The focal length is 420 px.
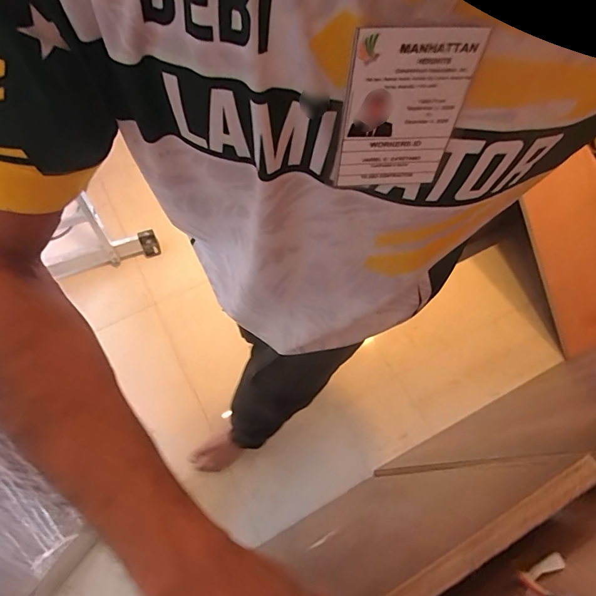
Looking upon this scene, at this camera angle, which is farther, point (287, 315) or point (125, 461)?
point (287, 315)

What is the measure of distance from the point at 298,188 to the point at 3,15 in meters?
0.17

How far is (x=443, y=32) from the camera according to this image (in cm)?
17.3

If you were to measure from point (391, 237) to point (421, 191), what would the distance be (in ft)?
0.18

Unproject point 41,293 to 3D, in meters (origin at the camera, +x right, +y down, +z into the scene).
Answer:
(-0.170, -0.003, 0.280)

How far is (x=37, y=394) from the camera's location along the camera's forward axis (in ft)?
0.84

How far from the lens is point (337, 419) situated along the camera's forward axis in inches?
52.65

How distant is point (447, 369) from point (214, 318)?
831 millimetres

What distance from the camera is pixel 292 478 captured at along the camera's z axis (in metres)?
1.23

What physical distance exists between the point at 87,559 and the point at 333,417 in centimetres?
80.1

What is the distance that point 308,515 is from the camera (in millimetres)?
1186

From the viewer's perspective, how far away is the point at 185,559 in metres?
0.26

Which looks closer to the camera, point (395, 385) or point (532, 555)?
point (532, 555)

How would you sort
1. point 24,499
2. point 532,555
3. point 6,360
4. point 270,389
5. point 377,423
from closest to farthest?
point 6,360, point 532,555, point 270,389, point 24,499, point 377,423

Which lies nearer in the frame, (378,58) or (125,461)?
(378,58)

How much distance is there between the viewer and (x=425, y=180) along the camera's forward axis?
0.24 metres

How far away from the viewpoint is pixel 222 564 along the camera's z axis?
268 millimetres

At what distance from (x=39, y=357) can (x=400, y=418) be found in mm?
1230

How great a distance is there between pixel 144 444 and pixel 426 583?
0.23 meters

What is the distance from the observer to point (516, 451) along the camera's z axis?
0.52 meters

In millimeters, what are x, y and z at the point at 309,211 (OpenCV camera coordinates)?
(8, -59, 292)

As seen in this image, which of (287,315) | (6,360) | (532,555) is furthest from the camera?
(287,315)

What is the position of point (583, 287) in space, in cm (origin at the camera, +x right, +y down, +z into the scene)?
(99.9, -3.8, 148.0)
